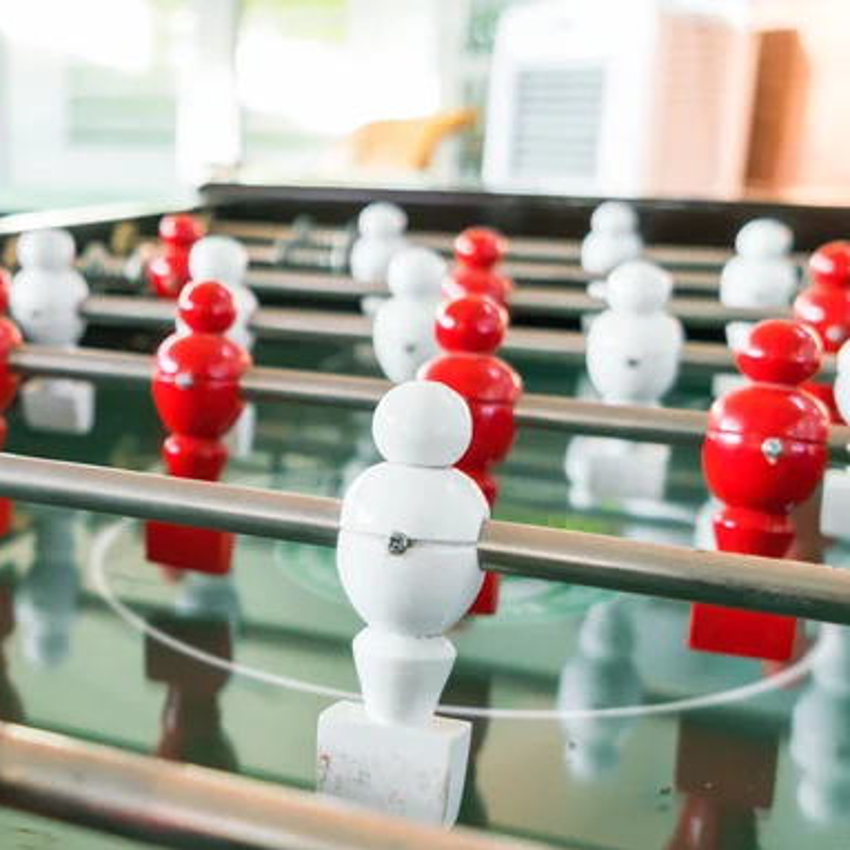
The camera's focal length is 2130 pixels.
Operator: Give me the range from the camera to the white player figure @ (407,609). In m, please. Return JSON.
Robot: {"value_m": 0.523}
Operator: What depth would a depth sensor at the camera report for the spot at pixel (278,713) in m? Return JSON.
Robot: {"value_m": 0.645}
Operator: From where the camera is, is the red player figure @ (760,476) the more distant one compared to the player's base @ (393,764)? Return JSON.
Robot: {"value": true}
